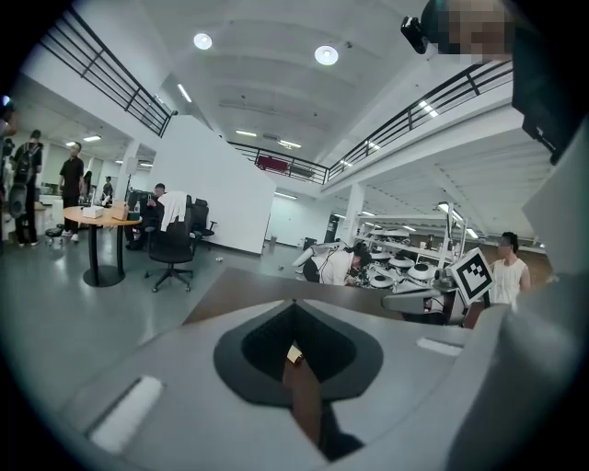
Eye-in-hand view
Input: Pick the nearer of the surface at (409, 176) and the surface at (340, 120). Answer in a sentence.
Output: Of the surface at (409, 176) and the surface at (340, 120), the camera is closer to the surface at (409, 176).
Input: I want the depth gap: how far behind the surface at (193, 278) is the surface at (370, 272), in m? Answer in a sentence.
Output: Relative to the surface at (193, 278), the surface at (370, 272) is further back by 0.58 m.
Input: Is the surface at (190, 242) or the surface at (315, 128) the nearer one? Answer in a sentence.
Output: Of the surface at (315, 128) and the surface at (190, 242), the one nearer the lens is the surface at (190, 242).
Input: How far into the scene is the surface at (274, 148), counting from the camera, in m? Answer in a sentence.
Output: From where the picture was taken, the surface at (274, 148) is about 7.44 m away.
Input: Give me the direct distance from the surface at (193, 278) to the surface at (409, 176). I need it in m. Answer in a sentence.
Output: From the surface at (193, 278) to the surface at (409, 176) it is 4.14 m.
